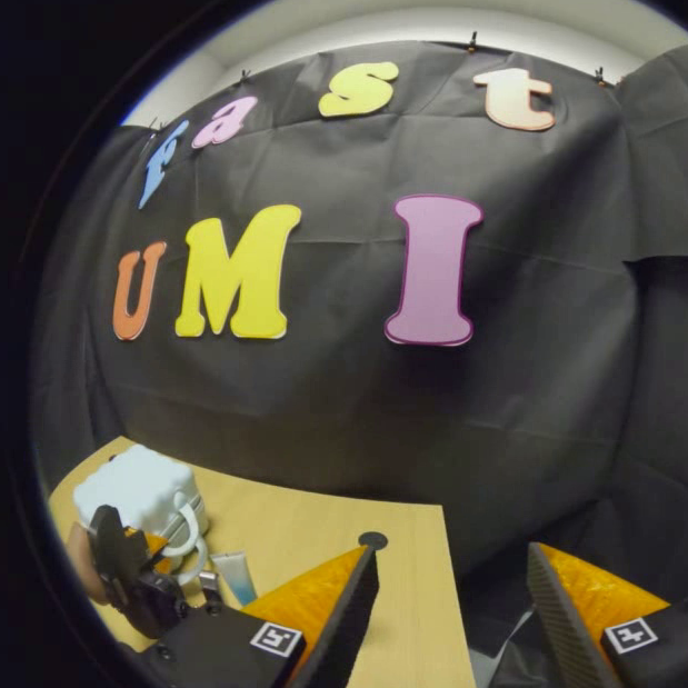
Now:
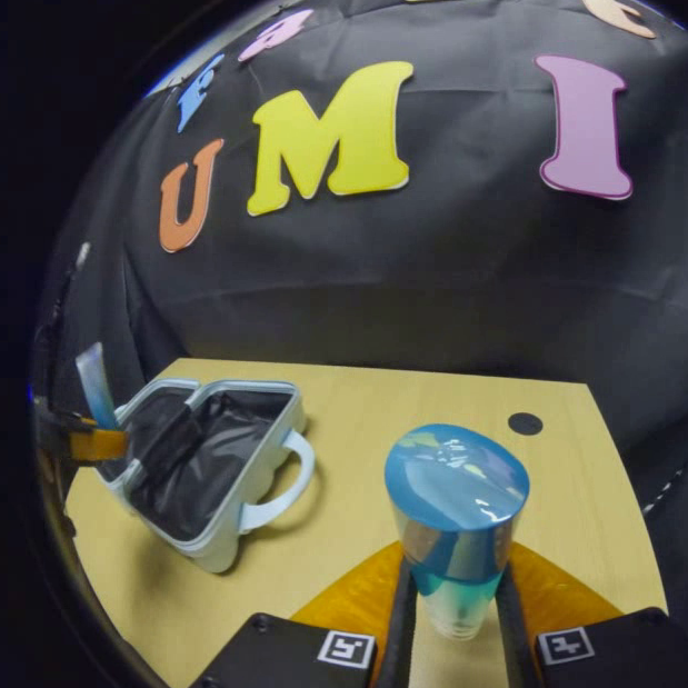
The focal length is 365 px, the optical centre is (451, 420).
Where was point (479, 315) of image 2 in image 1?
[342, 447]
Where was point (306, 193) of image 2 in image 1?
[215, 329]
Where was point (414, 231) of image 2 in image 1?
[288, 372]
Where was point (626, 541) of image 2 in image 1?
[447, 645]
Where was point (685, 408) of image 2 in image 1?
[548, 520]
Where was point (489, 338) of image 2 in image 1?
[352, 467]
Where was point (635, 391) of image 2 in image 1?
[492, 510]
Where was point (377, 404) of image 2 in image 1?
[255, 519]
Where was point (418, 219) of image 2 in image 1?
[290, 368]
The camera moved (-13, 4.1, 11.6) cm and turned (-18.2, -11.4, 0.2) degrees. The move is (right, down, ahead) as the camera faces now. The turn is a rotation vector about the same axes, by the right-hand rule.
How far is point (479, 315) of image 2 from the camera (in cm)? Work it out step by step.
Match in image 1: (342, 447)
Lens distortion: too large to triangulate
Estimated depth ~ 64.5 cm
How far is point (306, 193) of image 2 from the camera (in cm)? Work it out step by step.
Match in image 1: (215, 329)
Lens distortion: too large to triangulate
Estimated depth ~ 51.4 cm
